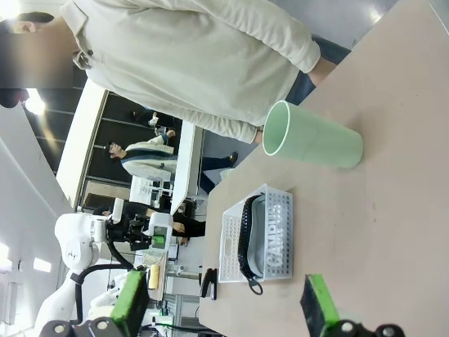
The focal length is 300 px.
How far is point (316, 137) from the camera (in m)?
0.417
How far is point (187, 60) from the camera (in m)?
0.688
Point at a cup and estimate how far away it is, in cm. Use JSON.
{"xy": [313, 136], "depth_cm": 41.6}
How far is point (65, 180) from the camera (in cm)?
511.0
